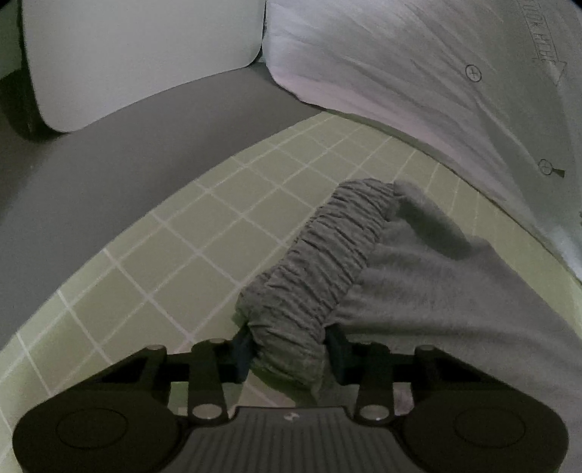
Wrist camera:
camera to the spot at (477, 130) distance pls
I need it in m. Estimated at 0.338 m.
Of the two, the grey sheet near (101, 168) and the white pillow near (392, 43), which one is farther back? The white pillow is further away.
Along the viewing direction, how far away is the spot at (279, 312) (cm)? It's about 13.3 cm away.
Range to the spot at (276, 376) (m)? It's about 0.137 m away.
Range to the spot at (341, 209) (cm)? Its depth is about 19.2 cm.
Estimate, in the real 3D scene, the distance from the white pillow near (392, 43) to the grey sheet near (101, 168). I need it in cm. About 38.5 cm.
